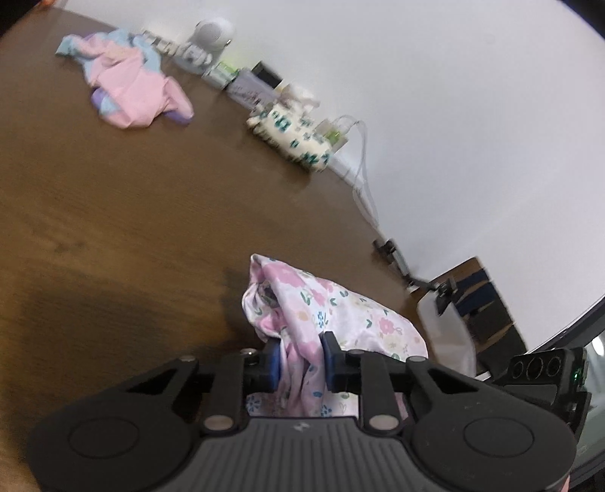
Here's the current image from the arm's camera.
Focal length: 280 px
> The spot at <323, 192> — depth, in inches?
About 20.0in from the camera.
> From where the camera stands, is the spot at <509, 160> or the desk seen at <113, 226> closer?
The desk seen at <113, 226> is closer.
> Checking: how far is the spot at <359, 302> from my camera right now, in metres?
Approximately 0.175m.
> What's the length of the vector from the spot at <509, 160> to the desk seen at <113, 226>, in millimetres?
Around 1172mm, point to point.
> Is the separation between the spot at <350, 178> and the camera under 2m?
Yes
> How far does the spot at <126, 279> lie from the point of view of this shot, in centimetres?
Depth: 14.4cm.
